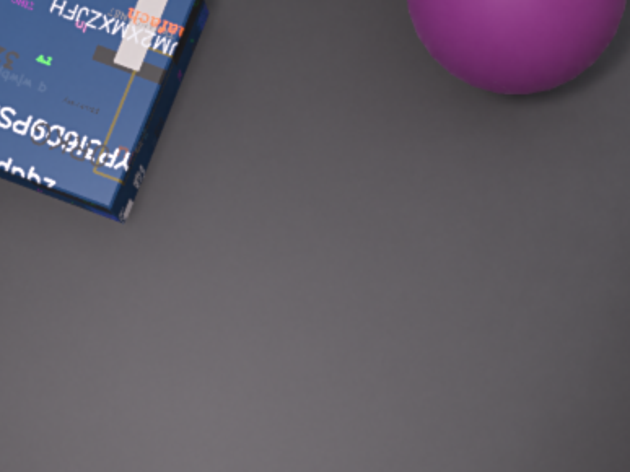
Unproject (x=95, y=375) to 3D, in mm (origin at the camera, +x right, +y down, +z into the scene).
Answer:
(-68, 43, 501)

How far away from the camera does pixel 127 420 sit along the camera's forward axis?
49.9cm

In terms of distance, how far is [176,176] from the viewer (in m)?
0.51

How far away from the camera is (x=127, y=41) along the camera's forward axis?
19.18 inches

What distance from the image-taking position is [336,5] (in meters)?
0.52

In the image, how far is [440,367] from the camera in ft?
1.63

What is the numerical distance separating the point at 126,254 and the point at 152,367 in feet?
0.12

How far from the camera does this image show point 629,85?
20.06 inches

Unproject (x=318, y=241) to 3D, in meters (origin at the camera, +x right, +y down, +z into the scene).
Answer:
(0.001, 0.002, 0.505)

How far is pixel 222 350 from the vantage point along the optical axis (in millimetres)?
501

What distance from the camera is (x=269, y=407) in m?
0.50

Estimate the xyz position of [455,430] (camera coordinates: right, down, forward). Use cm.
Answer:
(4.3, 6.0, 49.5)

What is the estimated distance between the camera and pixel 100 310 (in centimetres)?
50.4
